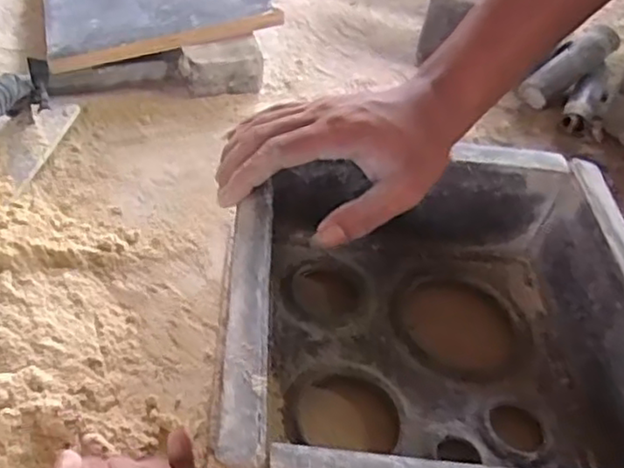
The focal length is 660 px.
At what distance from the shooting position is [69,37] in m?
0.58

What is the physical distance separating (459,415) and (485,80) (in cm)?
20.5

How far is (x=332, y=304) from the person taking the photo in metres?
0.48

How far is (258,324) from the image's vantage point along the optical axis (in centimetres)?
35.0

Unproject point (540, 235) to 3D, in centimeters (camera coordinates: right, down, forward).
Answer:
(15.9, -0.2, 50.9)

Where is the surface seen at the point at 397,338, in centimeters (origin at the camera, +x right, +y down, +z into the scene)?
(5.4, 6.9, 47.7)

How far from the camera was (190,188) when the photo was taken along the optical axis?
0.55 meters

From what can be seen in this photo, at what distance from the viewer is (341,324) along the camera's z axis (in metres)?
0.47

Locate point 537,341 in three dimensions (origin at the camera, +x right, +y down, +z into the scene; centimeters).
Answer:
(14.8, 7.0, 48.9)

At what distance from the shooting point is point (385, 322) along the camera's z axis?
47.6 centimetres

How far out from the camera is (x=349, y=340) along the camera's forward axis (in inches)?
18.18

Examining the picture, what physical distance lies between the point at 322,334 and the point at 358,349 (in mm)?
25

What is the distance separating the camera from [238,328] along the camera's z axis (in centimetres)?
34.6

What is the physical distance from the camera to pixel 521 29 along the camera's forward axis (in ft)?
1.34

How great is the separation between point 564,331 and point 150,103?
15.37 inches

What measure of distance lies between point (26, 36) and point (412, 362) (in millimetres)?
506

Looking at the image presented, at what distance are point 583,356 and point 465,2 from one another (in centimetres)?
34.6

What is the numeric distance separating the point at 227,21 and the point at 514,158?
30.6cm
